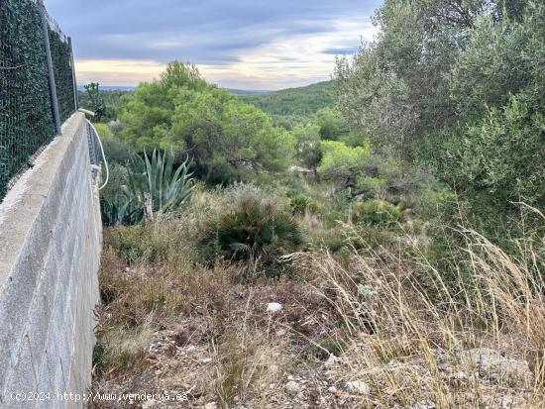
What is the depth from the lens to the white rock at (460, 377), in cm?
237.7
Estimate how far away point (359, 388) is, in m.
2.88
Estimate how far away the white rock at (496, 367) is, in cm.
249.0
